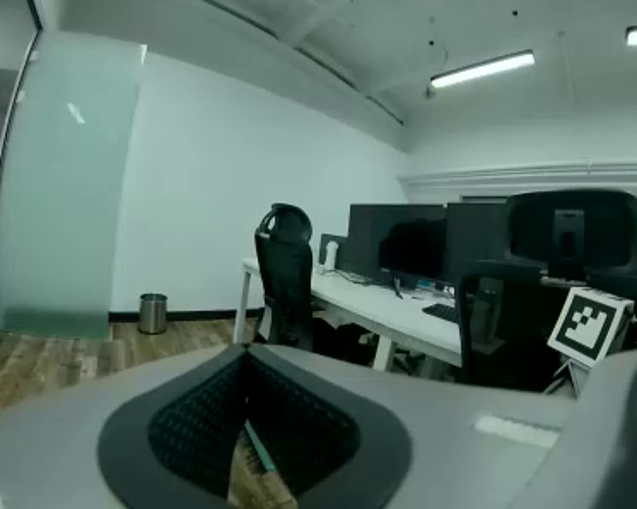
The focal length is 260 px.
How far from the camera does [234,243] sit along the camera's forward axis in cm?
241.1

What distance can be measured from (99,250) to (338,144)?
9.846 feet

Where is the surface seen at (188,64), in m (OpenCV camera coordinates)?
(-1.131, -1.802, 1.777)

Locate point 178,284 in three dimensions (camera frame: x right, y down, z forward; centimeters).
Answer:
(-123.9, 30.4, 207.6)

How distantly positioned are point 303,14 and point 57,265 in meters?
3.295

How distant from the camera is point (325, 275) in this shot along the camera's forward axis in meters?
1.560

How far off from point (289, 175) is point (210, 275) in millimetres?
1393

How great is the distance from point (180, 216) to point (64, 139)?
3.767 ft

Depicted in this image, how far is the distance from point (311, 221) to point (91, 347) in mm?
2539

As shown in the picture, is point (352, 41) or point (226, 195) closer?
point (226, 195)

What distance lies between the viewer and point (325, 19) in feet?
6.489

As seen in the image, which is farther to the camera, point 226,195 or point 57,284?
point 226,195

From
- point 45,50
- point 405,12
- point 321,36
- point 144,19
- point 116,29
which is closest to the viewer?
point 45,50

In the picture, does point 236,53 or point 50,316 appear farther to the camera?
point 236,53

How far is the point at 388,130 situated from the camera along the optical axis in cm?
405.3

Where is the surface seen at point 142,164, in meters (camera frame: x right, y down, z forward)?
(-1.428, -0.731, 1.681)

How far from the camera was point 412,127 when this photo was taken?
434.4cm

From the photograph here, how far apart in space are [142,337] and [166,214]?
1063 mm

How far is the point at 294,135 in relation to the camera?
2734 mm

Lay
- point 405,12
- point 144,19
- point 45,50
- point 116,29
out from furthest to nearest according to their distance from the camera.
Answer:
point 405,12
point 144,19
point 116,29
point 45,50

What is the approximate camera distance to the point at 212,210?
7.197 ft

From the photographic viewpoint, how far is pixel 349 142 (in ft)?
11.121

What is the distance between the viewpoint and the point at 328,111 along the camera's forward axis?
3.080 m
